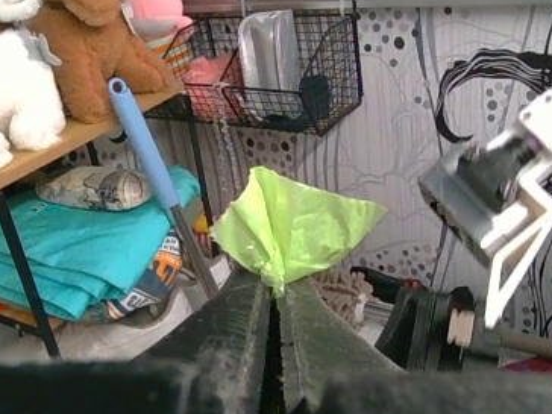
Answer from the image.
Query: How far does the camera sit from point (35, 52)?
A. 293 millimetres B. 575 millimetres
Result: B. 575 millimetres
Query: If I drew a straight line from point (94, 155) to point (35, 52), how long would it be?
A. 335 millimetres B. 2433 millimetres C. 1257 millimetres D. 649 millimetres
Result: A. 335 millimetres
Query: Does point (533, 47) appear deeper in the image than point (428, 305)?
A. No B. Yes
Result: B. Yes
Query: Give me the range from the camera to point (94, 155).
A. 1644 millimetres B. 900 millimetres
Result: B. 900 millimetres
